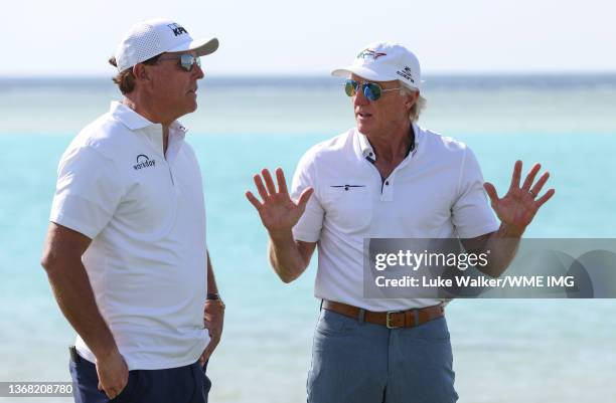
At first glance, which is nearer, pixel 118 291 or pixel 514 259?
pixel 118 291

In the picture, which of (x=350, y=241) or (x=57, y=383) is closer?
(x=350, y=241)

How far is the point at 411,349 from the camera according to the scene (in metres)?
9.33

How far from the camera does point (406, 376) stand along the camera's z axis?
367 inches

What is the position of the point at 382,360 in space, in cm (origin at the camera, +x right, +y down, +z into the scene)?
(30, 64, 933)

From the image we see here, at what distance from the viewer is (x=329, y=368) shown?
9.42 meters

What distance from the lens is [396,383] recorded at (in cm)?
934

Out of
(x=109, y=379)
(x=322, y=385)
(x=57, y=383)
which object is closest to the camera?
(x=109, y=379)

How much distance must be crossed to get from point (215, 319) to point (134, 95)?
111 centimetres

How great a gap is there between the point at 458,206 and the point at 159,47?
1.67 m

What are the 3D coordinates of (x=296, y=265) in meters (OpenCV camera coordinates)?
(-0.05, 0.27, 9.59)

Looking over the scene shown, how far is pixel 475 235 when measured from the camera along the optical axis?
9633 millimetres

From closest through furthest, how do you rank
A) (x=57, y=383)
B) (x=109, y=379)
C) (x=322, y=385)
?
(x=109, y=379)
(x=322, y=385)
(x=57, y=383)

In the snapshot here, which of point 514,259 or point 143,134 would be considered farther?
point 514,259

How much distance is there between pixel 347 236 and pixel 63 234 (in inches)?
75.6

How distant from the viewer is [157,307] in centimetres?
834

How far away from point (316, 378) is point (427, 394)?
466mm

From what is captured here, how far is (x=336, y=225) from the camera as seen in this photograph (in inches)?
376

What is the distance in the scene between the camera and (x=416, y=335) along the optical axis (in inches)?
369

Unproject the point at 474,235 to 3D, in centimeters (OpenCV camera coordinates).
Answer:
(69, 14, 964)

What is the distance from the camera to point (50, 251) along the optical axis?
782 cm

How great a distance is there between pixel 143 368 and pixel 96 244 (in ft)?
1.58

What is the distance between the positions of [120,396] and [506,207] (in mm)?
2044
